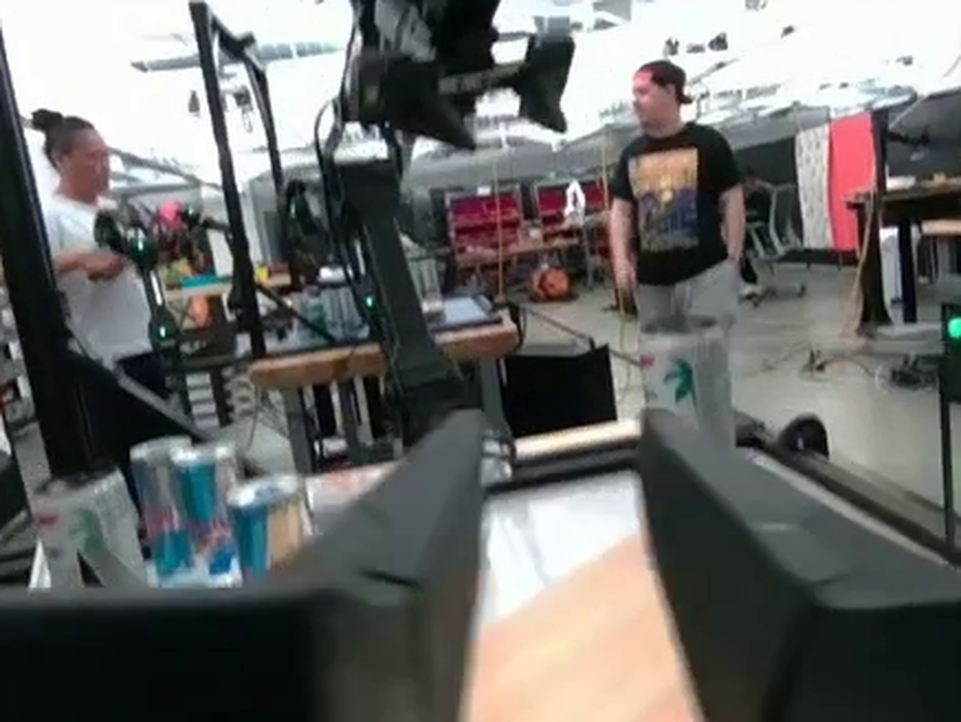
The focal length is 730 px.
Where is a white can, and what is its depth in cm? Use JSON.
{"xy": [86, 516], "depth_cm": 49.4}
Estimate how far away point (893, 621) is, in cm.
5.6
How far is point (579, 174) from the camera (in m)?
4.610
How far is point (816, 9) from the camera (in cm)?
452.6
